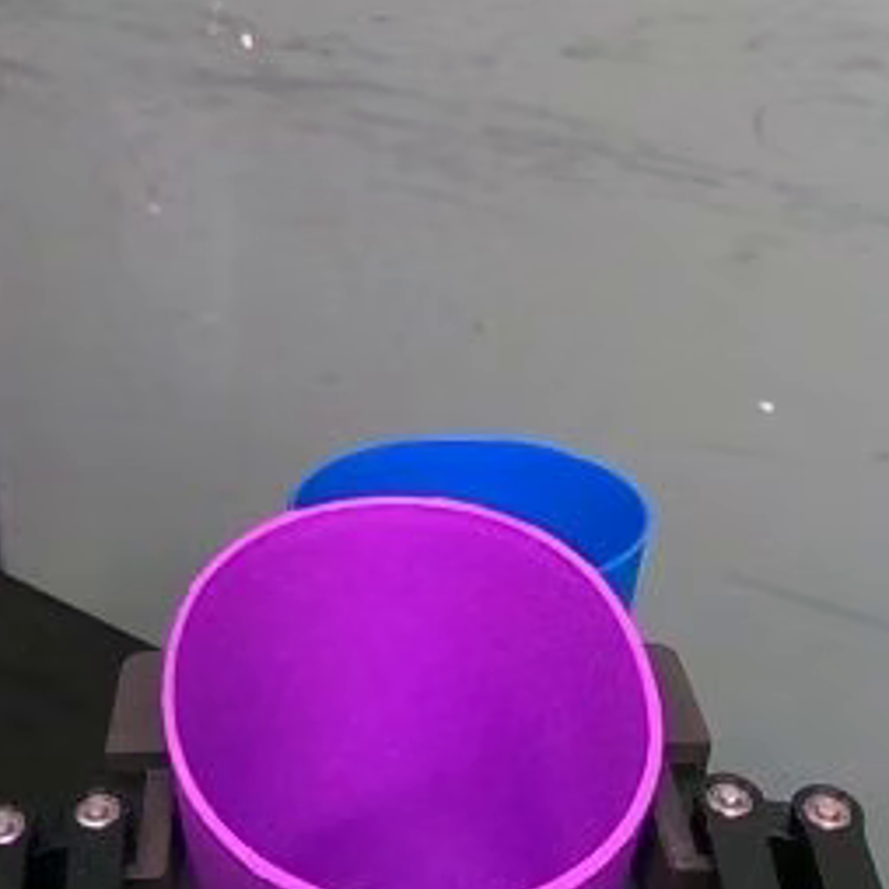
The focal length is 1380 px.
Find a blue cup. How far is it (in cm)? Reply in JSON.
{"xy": [530, 488], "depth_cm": 27.4}
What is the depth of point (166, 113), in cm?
86.1
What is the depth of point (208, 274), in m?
0.872
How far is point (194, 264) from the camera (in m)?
0.877
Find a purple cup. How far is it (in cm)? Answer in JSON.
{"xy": [407, 771], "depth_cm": 17.3}
